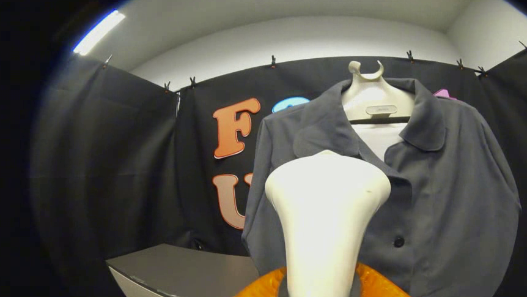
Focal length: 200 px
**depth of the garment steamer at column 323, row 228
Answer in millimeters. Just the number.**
99

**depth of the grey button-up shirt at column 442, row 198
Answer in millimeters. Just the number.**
177

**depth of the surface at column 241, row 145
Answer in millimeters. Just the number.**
1080

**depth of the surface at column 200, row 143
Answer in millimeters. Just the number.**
1204

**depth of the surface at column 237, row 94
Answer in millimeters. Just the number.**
1204

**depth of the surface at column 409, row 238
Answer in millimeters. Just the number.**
177

